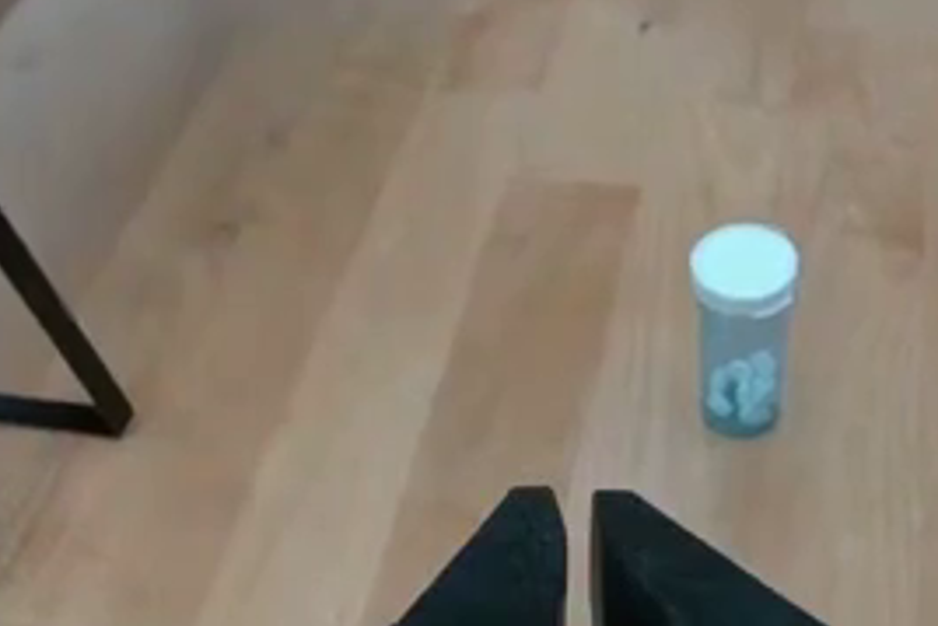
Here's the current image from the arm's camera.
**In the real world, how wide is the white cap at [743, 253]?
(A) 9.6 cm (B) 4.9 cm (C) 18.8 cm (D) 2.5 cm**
D

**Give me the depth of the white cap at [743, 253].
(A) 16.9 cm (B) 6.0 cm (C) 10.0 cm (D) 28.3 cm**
D

